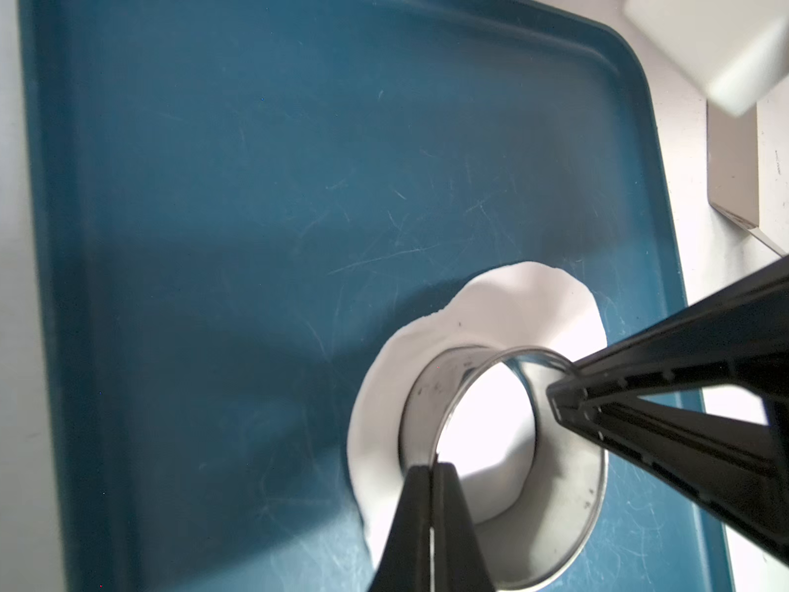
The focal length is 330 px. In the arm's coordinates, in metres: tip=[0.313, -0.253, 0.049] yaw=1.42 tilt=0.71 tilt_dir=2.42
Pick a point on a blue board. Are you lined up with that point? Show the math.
Blue board: pixel (290, 163)
Spot straight below the gripper: (416, 457)
Offset right in the image: about -0.041 m
Offset up in the image: about 0.092 m
Image right, in the arm's axes = (cos(yaw), sin(yaw)) = (cos(1.42), sin(1.42)) = (0.150, 0.989)
Image up, in the arm's axes = (-sin(yaw), cos(yaw)) = (-0.989, 0.150)
Move = offset right * image right + offset up * image up = -0.041 * (0.150, 0.989) + 0.092 * (-0.989, 0.150) = (-0.097, -0.027) m
New position = tip + move = (0.313, -0.253) + (-0.097, -0.027) = (0.216, -0.280) m
Distance to move = sqrt((-0.097)^2 + (-0.027)^2) = 0.101 m
Lined up (within 0.02 m)? 0.101 >= 0.02, so no
